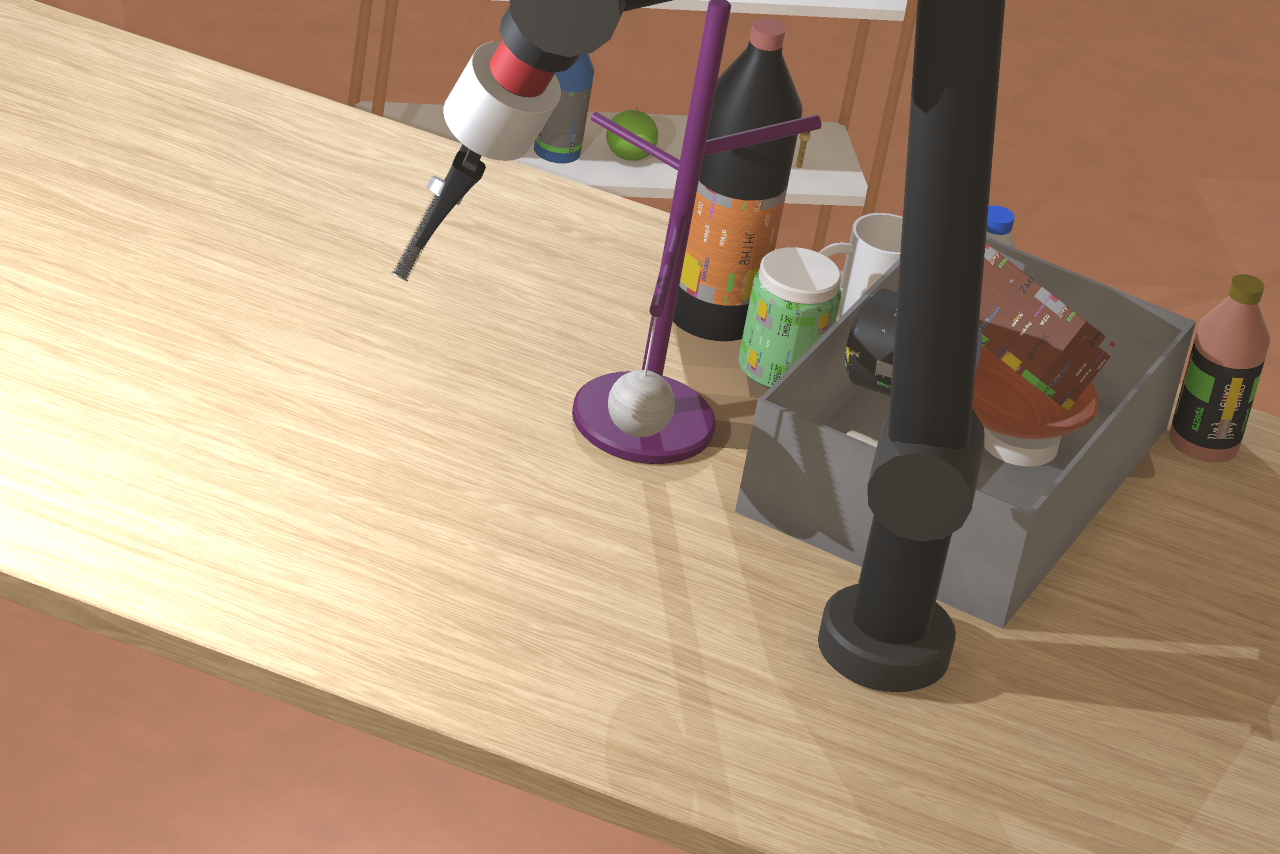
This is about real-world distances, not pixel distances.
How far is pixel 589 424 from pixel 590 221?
35.9 centimetres

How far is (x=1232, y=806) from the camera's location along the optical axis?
3417 millimetres

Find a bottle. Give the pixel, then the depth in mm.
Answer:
(1222, 375), 3768 mm

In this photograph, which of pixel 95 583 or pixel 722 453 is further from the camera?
pixel 722 453

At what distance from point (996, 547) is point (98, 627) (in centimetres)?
75.6

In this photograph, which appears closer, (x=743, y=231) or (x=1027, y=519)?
(x=1027, y=519)

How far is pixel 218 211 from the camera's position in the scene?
3917mm

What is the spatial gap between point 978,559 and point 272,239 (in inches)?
30.46

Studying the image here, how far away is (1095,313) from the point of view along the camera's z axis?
383.0cm

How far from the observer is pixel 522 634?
3462 millimetres

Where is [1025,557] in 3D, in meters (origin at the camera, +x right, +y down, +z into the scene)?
(0.327, 0.111, 3.540)

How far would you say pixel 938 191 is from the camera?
3224mm

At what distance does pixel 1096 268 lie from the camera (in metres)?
5.762

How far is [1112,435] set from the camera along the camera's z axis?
366.0cm

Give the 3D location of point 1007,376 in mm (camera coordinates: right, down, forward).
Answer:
(337, -46, 3826)

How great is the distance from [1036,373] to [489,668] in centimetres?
60.0

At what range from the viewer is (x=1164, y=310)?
12.454 ft

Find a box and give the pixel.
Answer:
(1038, 332)
